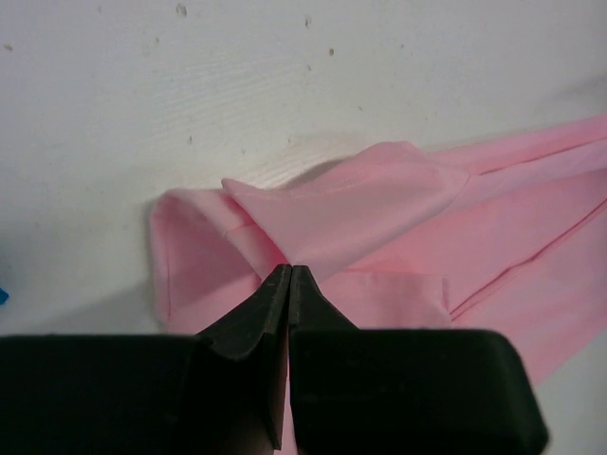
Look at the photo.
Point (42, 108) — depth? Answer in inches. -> Estimated at 7.8 in.
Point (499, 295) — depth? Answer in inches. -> Estimated at 13.0 in.
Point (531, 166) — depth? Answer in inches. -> Estimated at 13.3 in.
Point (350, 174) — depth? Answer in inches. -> Estimated at 10.4 in.
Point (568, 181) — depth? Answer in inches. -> Estimated at 15.1 in.
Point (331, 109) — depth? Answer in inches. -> Estimated at 10.7 in.
